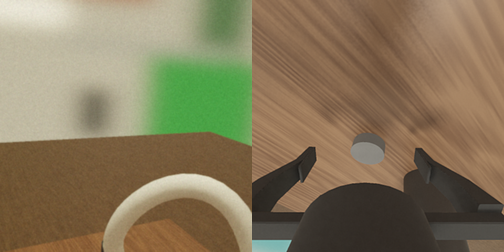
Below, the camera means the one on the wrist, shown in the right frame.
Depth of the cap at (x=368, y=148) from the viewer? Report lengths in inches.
Roughly 7.1in.
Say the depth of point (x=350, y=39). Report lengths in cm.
Roughly 12.2cm.
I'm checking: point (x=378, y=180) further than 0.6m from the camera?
No.
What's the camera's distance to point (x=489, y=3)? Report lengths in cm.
Roughly 10.1cm.
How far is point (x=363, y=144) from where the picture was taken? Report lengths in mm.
Roughly 178mm.
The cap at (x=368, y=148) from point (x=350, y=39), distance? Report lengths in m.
Roughly 0.116m.
